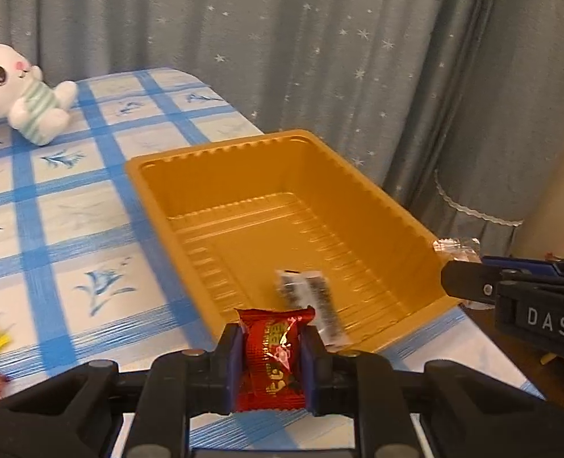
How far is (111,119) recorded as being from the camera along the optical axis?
0.568 m

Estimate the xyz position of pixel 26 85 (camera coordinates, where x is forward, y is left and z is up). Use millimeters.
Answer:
(443, 320, 182)

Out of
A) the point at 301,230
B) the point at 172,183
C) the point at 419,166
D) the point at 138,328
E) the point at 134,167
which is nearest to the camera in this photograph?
the point at 138,328

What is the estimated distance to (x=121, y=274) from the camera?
358mm

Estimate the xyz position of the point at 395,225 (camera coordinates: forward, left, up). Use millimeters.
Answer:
(382, -104, 4)

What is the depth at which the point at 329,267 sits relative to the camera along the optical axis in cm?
40.7

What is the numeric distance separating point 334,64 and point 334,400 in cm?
110.5

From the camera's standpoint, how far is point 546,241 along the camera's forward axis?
1.399m

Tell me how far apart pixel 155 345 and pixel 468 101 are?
3.931 ft

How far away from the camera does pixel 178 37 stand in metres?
0.796

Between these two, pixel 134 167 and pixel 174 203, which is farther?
pixel 174 203

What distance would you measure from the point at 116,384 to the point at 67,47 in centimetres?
75.6

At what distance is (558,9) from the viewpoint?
0.837 meters

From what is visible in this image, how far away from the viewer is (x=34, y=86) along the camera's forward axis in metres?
0.453

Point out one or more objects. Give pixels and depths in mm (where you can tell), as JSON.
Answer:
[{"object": "checked tabletop", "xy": [1, 213], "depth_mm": 382}, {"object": "red snack packet", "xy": [272, 363], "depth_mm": 133}, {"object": "plush rabbit", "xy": [12, 91], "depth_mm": 422}, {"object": "orange tray", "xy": [171, 213]}, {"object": "dark-printed packet", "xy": [310, 301]}]

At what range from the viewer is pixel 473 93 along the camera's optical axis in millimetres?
1150

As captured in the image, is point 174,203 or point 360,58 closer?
point 174,203

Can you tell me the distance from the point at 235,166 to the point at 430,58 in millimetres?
1039
